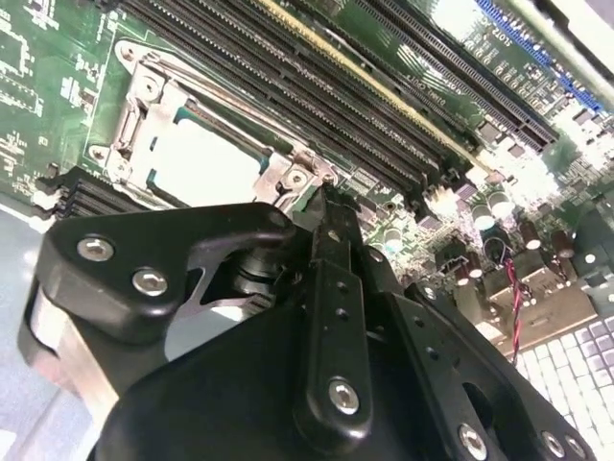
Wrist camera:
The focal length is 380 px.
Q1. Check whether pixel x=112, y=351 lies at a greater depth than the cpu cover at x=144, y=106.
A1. no

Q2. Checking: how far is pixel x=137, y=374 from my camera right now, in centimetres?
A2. 6.4 cm from the camera.

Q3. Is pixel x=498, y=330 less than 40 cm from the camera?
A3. yes

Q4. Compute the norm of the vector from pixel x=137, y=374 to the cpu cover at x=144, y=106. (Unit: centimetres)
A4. The distance is about 12.5 cm.

